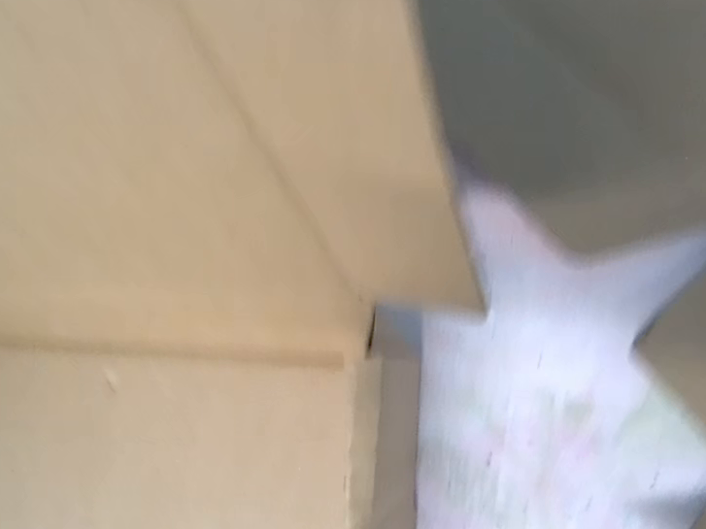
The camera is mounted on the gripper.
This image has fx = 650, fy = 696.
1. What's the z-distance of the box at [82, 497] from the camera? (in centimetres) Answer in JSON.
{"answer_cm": 27.6}
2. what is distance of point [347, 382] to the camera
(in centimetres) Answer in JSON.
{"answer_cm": 24.5}
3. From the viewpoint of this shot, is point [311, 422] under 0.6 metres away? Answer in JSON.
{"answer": true}
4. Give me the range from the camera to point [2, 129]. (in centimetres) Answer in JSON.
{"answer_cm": 13.8}
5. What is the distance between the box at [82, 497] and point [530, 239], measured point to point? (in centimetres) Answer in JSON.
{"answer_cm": 20.3}
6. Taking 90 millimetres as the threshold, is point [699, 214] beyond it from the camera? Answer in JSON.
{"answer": true}
